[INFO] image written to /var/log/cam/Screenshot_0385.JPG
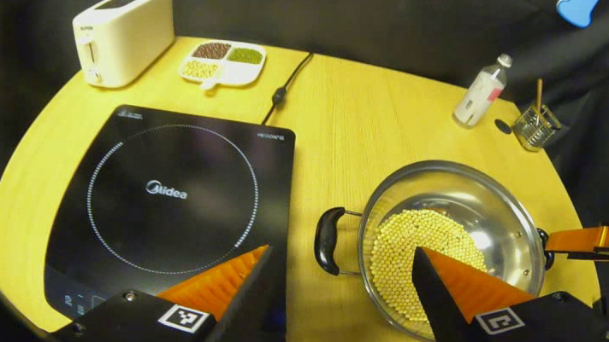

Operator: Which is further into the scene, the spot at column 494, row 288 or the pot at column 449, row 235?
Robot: the pot at column 449, row 235
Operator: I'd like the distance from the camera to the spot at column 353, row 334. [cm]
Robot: 24.7 cm
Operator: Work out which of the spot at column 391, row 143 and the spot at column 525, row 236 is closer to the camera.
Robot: the spot at column 525, row 236
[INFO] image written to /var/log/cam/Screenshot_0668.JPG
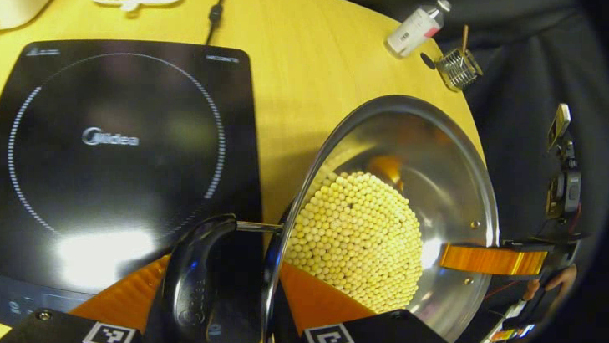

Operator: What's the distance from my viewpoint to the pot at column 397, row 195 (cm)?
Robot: 24.6 cm
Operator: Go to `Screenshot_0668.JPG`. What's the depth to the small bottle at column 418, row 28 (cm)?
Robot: 42.3 cm
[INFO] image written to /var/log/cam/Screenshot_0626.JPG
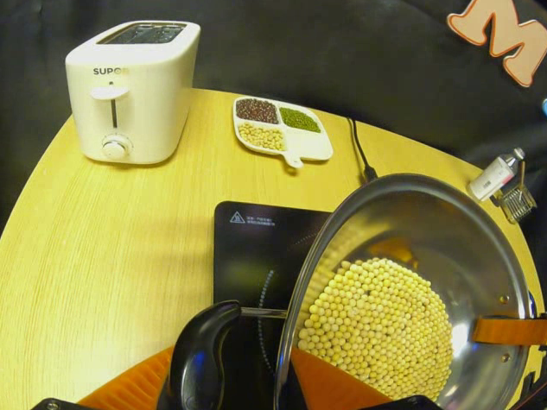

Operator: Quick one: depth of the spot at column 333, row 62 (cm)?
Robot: 45.0 cm
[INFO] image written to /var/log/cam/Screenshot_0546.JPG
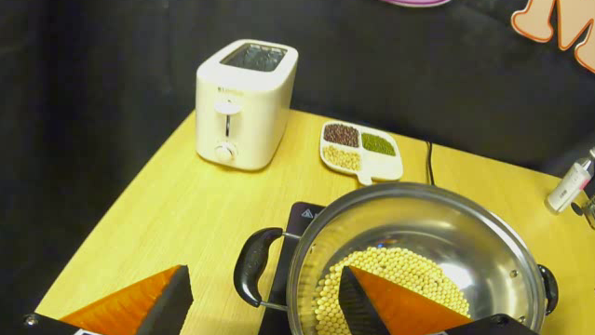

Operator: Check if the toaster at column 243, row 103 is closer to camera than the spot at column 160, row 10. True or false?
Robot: true
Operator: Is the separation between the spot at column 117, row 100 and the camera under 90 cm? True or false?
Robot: true
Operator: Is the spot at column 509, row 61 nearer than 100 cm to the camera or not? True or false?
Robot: true
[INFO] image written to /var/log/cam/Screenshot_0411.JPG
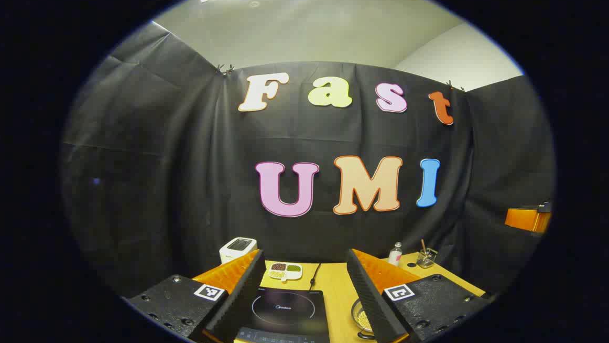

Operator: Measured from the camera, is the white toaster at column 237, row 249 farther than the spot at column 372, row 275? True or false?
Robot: true
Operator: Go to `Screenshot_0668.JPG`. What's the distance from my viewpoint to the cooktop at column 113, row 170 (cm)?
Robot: 17.5 cm
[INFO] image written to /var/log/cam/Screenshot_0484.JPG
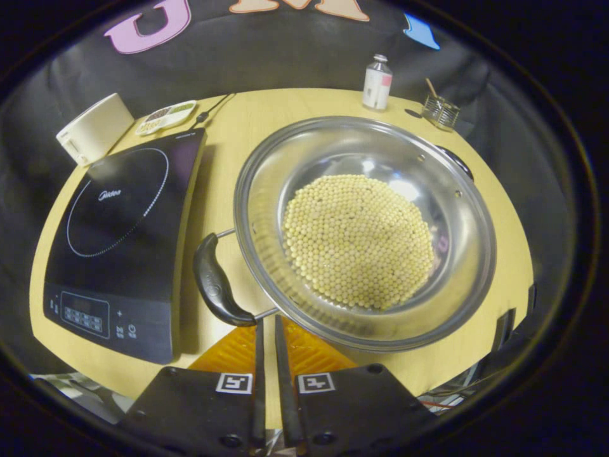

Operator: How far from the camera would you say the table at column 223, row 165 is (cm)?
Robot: 27.8 cm
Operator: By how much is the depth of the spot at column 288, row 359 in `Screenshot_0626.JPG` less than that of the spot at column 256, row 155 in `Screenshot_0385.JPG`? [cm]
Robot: 23.1 cm
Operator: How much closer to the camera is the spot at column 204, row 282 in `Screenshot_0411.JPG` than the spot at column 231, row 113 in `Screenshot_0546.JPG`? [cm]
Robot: 29.6 cm
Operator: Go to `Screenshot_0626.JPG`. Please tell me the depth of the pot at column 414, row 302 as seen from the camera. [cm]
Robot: 20.6 cm
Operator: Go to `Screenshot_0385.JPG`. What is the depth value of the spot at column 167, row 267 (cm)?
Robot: 22.3 cm
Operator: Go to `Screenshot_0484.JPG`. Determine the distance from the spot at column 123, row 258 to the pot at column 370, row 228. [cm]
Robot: 27.4 cm
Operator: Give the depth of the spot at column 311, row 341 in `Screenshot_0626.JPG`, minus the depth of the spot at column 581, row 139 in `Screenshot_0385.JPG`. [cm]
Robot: -41.7 cm
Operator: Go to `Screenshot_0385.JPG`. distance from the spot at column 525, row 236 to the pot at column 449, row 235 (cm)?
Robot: 11.3 cm
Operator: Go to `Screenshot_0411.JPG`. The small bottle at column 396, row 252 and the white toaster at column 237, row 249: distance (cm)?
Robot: 71.2 cm
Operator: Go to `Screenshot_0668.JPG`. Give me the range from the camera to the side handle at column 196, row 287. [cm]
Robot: 9.3 cm
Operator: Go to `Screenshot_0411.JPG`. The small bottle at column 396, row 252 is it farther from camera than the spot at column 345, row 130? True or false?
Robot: false
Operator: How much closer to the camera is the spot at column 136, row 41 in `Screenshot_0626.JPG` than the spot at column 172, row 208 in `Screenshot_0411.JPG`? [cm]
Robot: 34.9 cm
